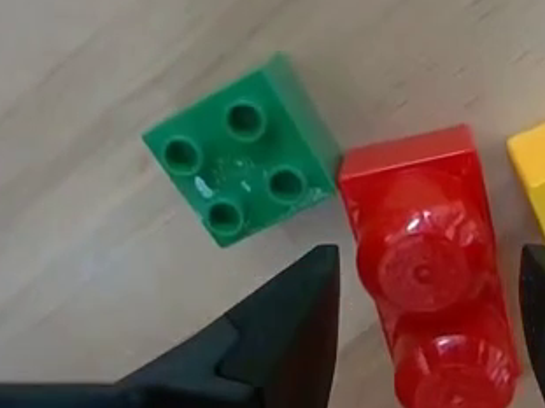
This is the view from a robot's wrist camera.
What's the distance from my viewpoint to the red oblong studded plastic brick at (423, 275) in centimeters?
10.6
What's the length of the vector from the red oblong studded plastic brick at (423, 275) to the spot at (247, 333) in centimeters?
4.7
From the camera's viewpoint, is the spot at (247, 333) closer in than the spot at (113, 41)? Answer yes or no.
yes
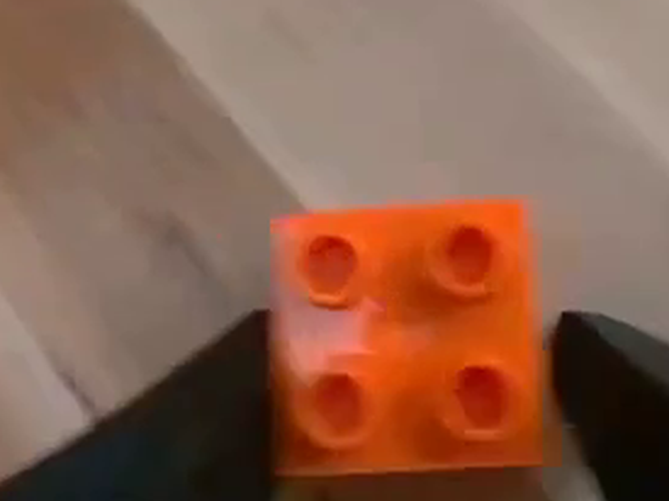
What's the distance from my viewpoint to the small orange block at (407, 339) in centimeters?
9.3
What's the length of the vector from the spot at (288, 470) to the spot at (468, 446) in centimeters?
2.1
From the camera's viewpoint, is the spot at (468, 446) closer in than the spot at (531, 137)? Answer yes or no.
yes
